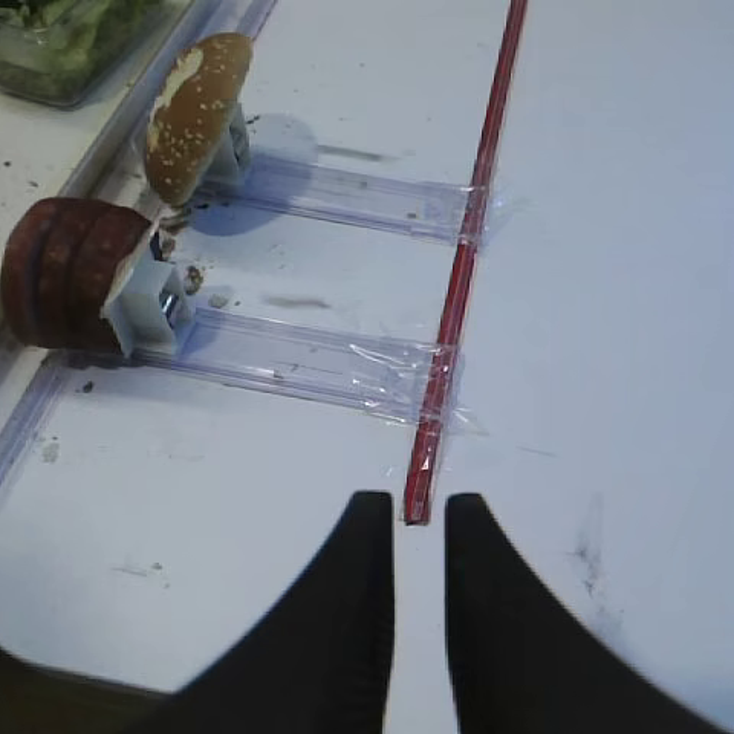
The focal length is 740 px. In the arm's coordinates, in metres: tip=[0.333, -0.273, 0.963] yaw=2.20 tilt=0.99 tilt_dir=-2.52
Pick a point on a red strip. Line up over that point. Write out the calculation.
Red strip: at (457, 294)
Where the gripper would land: (406, 723)
Error right in the picture ≈ 0.023 m
Error up in the picture ≈ 0.190 m
Picture right, in the arm's axes = (cos(yaw), sin(yaw)) = (cos(2.20), sin(2.20)) = (-0.589, 0.808)
Picture up, in the arm's axes = (-sin(yaw), cos(yaw)) = (-0.808, -0.589)
Move = error right × picture right + error up × picture up = 0.023 × (-0.589, 0.808) + 0.190 × (-0.808, -0.589) = (-0.167, -0.093) m
Target = tip + move = (0.333, -0.273) + (-0.167, -0.093) = (0.166, -0.366) m
Length of the move = √((-0.167)² + (-0.093)²) = 0.191 m
Already lined up (within 0.02 m)? 0.191 ≥ 0.02, so no
